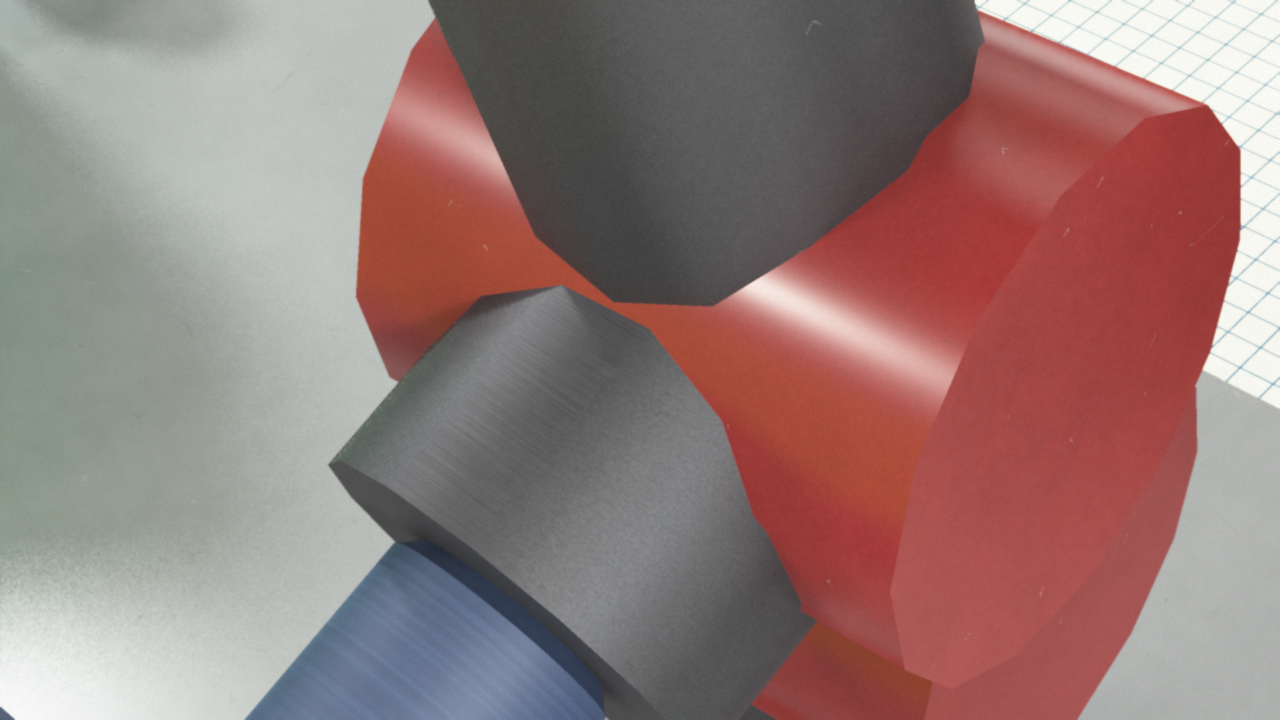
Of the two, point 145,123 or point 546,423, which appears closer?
point 546,423

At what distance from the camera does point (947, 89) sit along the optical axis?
35.9cm

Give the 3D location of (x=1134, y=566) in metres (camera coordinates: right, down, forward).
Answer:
(0.095, 0.040, 0.508)

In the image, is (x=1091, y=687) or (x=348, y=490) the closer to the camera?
(x=348, y=490)

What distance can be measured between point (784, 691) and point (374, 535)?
0.252 m

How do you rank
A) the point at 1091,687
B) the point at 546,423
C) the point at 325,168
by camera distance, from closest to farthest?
1. the point at 546,423
2. the point at 1091,687
3. the point at 325,168

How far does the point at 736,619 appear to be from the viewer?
37.3 cm

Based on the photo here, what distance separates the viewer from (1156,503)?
0.502m

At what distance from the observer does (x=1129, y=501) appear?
1.382 ft

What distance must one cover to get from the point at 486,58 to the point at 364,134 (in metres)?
0.496

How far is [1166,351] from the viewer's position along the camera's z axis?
15.96 inches

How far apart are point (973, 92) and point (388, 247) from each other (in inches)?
3.65

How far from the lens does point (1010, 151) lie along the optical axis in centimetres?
35.5

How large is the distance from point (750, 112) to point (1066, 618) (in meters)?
0.182

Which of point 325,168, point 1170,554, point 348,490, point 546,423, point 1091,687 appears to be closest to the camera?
point 546,423

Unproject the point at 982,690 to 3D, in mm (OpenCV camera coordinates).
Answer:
(61, 59, 469)

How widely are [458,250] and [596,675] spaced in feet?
0.215

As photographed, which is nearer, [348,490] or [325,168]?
[348,490]

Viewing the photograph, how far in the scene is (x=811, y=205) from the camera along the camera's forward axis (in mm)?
352

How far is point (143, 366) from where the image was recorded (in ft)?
2.497

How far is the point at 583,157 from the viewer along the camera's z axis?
0.350 m

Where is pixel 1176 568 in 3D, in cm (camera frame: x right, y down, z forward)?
(14.0, 5.4, 68.8)
